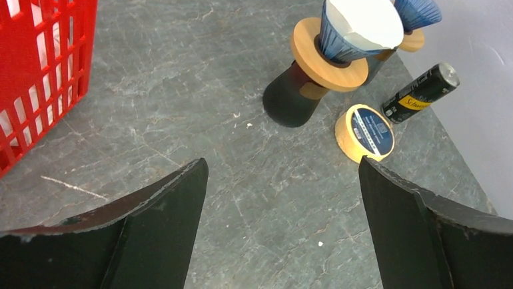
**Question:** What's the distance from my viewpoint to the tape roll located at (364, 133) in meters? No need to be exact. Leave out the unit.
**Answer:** 0.50

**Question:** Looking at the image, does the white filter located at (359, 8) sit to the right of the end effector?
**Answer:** Yes

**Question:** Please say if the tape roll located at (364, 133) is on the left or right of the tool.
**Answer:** right

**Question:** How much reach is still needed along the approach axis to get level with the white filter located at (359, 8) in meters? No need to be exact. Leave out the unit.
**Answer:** 0.23

